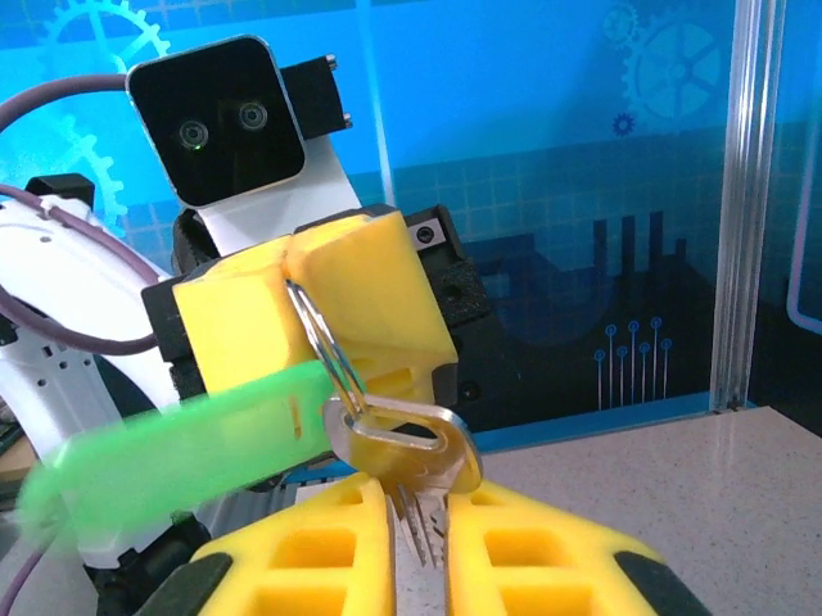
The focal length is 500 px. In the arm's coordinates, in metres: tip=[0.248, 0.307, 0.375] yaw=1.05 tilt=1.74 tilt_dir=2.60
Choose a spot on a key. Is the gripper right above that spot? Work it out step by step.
Key: pixel (418, 469)
Spot straight below the gripper: (420, 499)
Offset right in the image ≈ 0.001 m
Offset up in the image ≈ -0.009 m, after correcting for the viewing angle (in raw pixels, the point is above the landing spot)
Image right, in the arm's axes = (cos(yaw), sin(yaw)) = (cos(1.05), sin(1.05)) = (0.498, 0.867)
Image up, in the arm's axes = (-sin(yaw), cos(yaw)) = (-0.867, 0.498)
Move = offset right × image right + offset up × image up = 0.001 × (0.498, 0.867) + (-0.009) × (-0.867, 0.498) = (0.008, -0.004) m
Target = tip + move = (0.248, 0.307) + (0.008, -0.004) = (0.256, 0.303) m
Length of the move = √(0.008² + (-0.004)²) = 0.009 m
Lined up (within 0.02 m)? 0.009 < 0.02, so yes
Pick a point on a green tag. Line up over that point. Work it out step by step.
Green tag: pixel (123, 475)
Spot straight below the gripper: (420, 499)
Offset right in the image ≈ -0.037 m
Offset up in the image ≈ -0.022 m, after correcting for the viewing angle (in raw pixels, the point is above the landing spot)
Image right, in the arm's axes = (cos(yaw), sin(yaw)) = (cos(1.05), sin(1.05)) = (0.498, 0.867)
Image up, in the arm's axes = (-sin(yaw), cos(yaw)) = (-0.867, 0.498)
Move = offset right × image right + offset up × image up = -0.037 × (0.498, 0.867) + (-0.022) × (-0.867, 0.498) = (0.001, -0.043) m
Target = tip + move = (0.248, 0.307) + (0.001, -0.043) = (0.249, 0.264) m
Length of the move = √(0.001² + (-0.043)²) = 0.043 m
Lined up before the move (within 0.02 m)? 0.043 ≥ 0.02, so no
